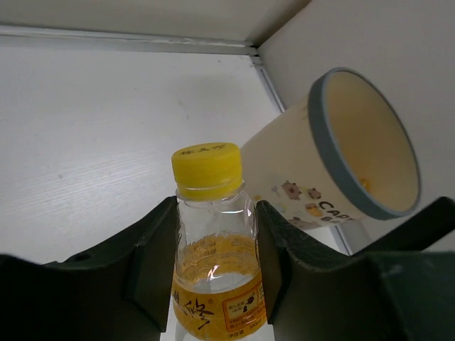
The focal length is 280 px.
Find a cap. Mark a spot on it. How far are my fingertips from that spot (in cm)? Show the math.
Where the fingertips would meet: pixel (218, 204), depth: about 14.9 cm
Cap: pixel (207, 168), depth: about 12.6 cm
Forward = object depth - fingertip depth = 12.6 - 14.9 = -2.3 cm
Right of the fingertips: about -0.4 cm
Down from the fingertips: about -1.9 cm
Distance = sqrt(forward^2 + right^2 + down^2) = sqrt((-2.3)^2 + (-0.4)^2 + (-1.9)^2) = 3.0 cm
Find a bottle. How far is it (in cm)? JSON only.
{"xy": [218, 305], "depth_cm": 12.2}
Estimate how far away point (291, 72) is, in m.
0.74
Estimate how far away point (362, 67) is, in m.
0.63
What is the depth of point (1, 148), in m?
0.35
